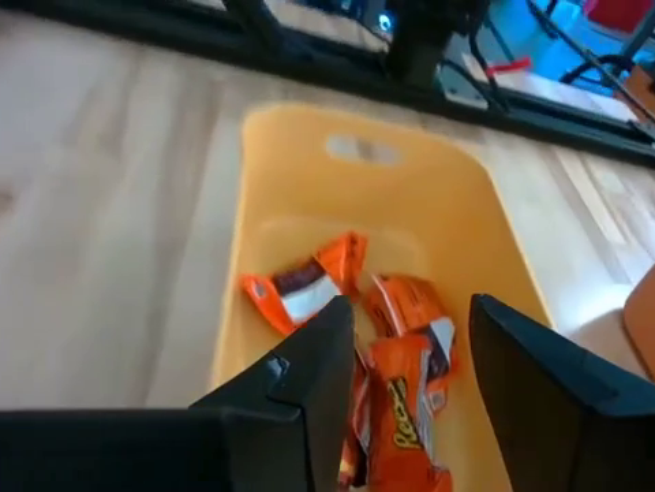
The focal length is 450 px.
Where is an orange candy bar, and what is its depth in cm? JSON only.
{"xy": [291, 294], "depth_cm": 23.7}
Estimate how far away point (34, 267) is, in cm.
21.9
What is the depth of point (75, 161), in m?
0.27
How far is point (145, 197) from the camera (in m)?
0.27
